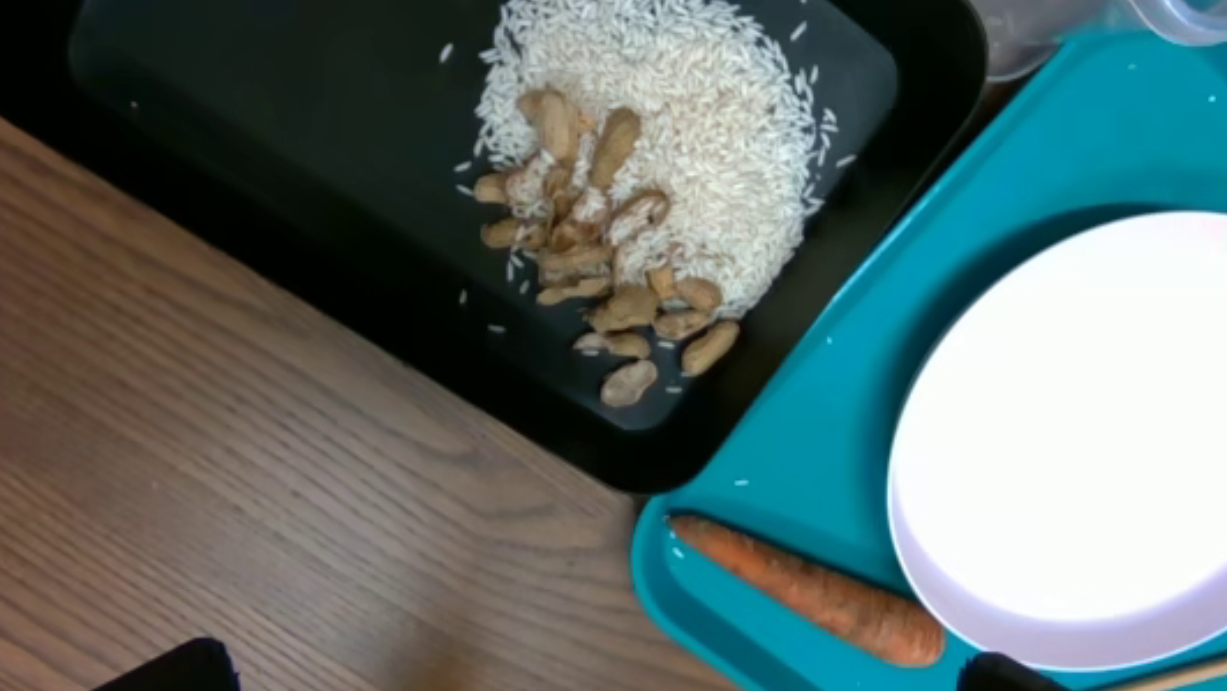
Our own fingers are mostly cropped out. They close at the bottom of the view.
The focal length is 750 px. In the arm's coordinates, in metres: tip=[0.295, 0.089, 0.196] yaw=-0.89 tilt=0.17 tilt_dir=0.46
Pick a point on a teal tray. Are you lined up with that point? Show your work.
Teal tray: pixel (1154, 125)
Going straight down, the gripper lands at: (579, 351)
Offset right in the image ≈ 0.207 m
Offset up in the image ≈ 0.084 m
Image right, in the arm's axes = (cos(yaw), sin(yaw)) = (cos(-0.89), sin(-0.89)) = (0.629, -0.777)
Image up, in the arm's axes = (-sin(yaw), cos(yaw)) = (0.777, 0.629)
Move = offset right × image right + offset up × image up = 0.207 × (0.629, -0.777) + 0.084 × (0.777, 0.629) = (0.195, -0.108) m
Goal = tip + move = (0.295, 0.089) + (0.195, -0.108) = (0.490, -0.019) m
Length of the move = √(0.195² + (-0.108)²) = 0.223 m
Lined up (within 0.02 m)? 0.223 ≥ 0.02, so no
